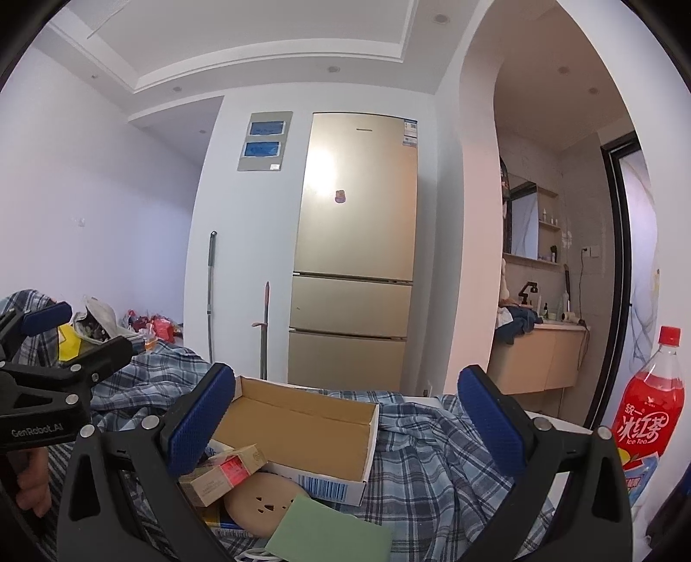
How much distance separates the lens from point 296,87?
1.609 meters

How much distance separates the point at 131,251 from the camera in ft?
7.438

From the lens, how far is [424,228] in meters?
1.648

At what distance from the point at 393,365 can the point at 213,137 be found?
79.37 inches

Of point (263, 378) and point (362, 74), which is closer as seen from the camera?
point (263, 378)

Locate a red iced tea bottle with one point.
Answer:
(652, 411)

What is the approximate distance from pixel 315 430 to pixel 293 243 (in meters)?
1.425

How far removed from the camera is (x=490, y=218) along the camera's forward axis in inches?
46.66

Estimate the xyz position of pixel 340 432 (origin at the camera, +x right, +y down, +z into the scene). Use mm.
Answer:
(-6, 211, 350)

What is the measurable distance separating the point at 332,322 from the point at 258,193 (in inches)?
42.17

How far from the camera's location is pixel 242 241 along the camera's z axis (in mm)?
1663

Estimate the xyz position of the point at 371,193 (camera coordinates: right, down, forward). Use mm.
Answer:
(120, -423, 1126)

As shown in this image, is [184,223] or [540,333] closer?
[540,333]

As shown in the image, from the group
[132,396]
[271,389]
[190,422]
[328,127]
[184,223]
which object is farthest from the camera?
[184,223]

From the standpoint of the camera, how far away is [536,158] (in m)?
1.563

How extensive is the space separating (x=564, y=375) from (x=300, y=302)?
1665mm

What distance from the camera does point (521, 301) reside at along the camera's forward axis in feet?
5.198

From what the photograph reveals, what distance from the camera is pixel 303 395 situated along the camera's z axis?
0.398m
